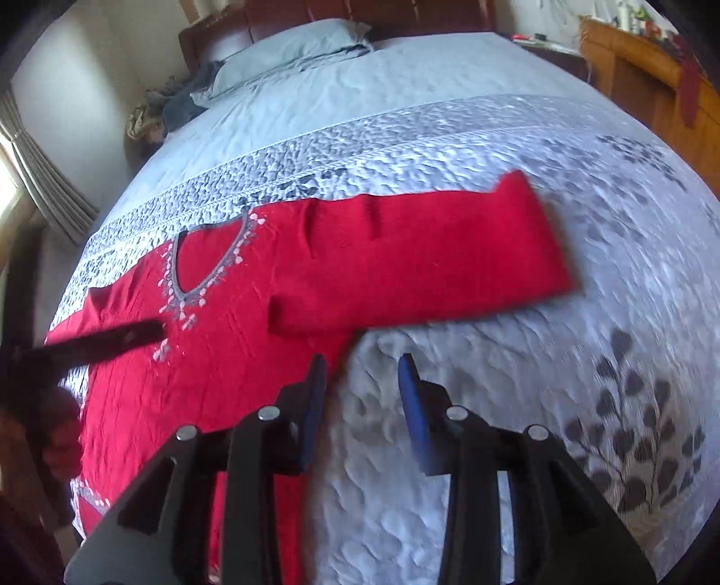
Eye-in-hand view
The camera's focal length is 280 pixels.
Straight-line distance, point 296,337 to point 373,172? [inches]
About 9.5 in
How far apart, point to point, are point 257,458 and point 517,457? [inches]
About 3.0 in
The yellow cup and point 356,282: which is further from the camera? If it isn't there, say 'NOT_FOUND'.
NOT_FOUND
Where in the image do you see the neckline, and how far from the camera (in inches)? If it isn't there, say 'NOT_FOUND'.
202,266, 13.5 in
